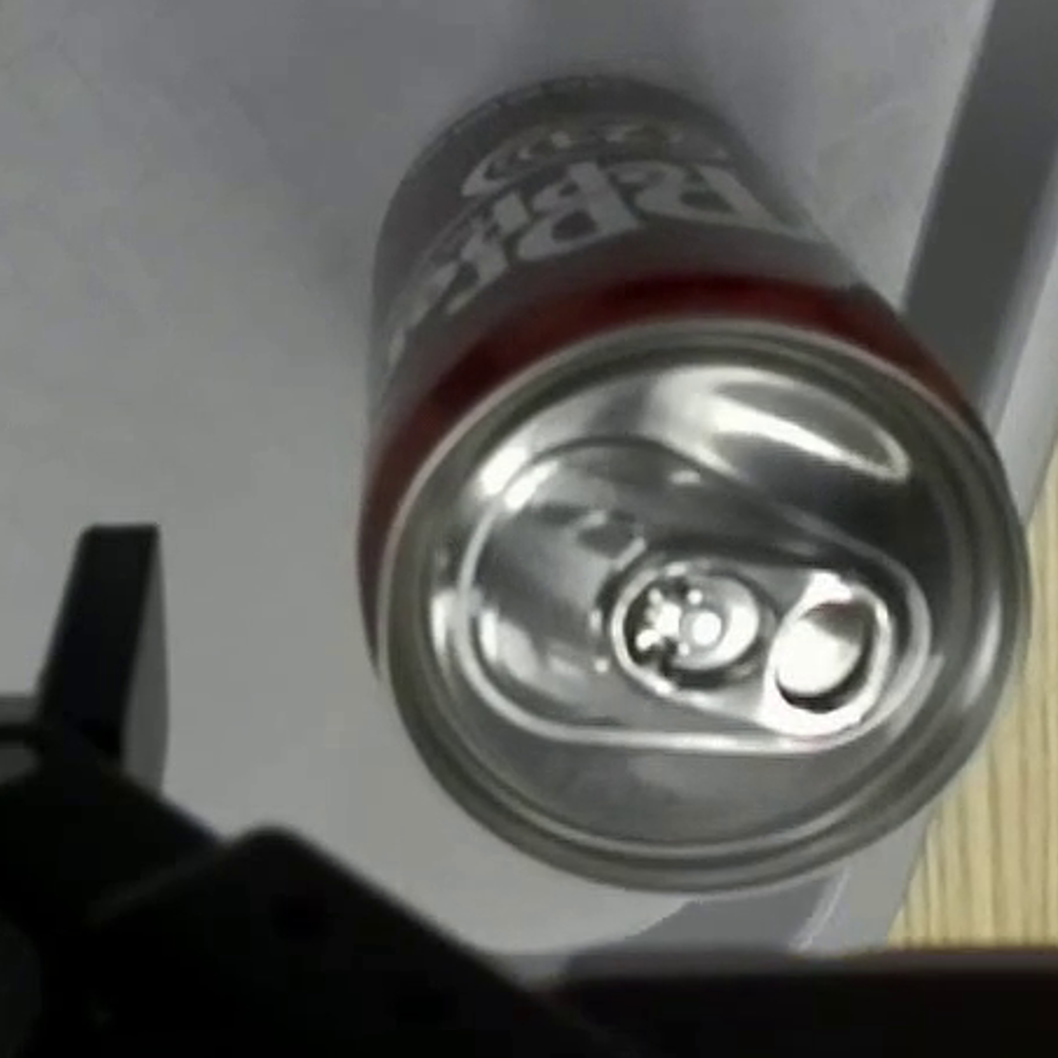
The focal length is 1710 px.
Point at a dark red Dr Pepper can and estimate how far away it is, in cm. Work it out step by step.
Location: (689, 509)
Edge pixels: (397, 702), (887, 307)
Span in pixels = sqrt((887 - 397)^2 + (702 - 307)^2) = 629 px
True span ≈ 5.3 cm
Distance from the camera = focal length * true span / span in pixels = 1710 * 5.3 / 629 = 14.4 cm
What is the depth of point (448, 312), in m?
0.16
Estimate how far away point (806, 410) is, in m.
0.14
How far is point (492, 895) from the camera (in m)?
0.28
